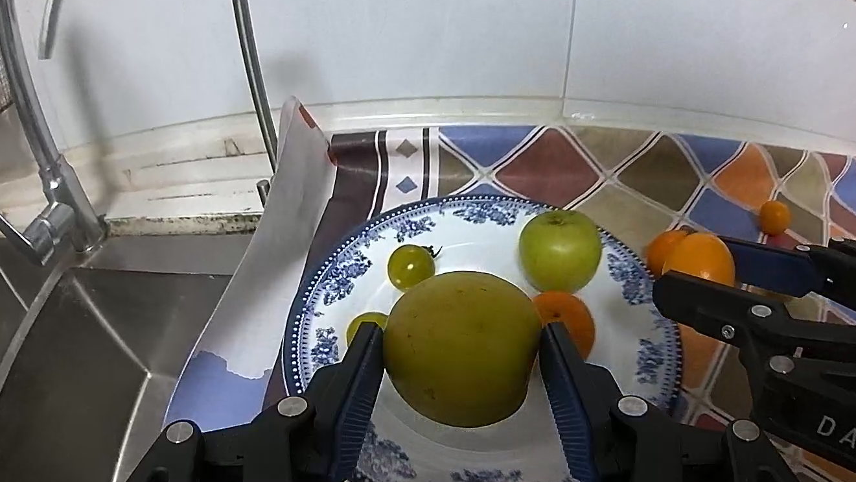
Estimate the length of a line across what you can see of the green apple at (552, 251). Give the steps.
Actual span ≈ 4.8 cm
Endpoints: (519, 251), (601, 251)
Apparent span = 601 - 519 = 82 px
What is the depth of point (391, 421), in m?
0.171
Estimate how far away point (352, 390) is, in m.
0.085
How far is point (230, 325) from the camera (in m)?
0.195
